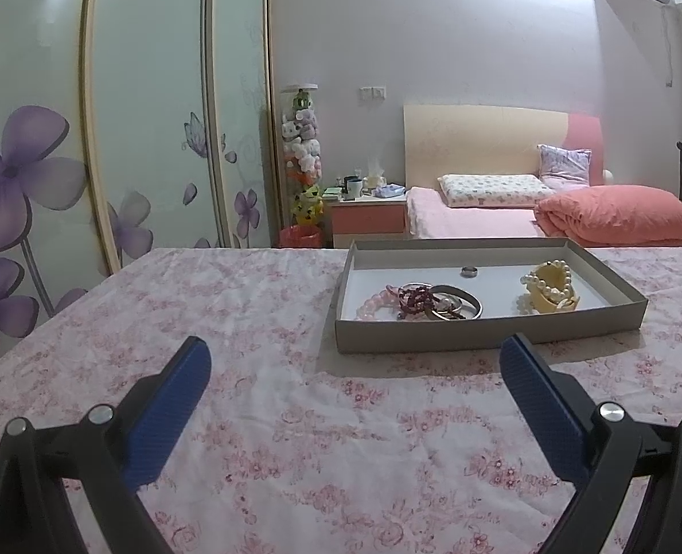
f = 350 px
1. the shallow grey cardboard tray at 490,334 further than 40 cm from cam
no
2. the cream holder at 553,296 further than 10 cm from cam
yes
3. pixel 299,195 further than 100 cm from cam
yes
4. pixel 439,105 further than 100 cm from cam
yes
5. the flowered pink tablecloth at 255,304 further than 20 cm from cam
yes
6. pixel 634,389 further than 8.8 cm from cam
yes
